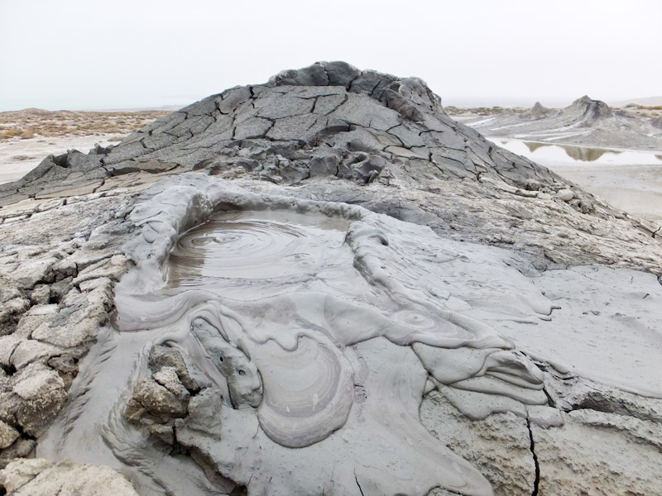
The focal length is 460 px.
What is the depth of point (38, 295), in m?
1.355
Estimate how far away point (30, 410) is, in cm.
100.2
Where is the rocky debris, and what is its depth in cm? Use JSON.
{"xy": [162, 394], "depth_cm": 103.1}
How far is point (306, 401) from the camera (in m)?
1.088
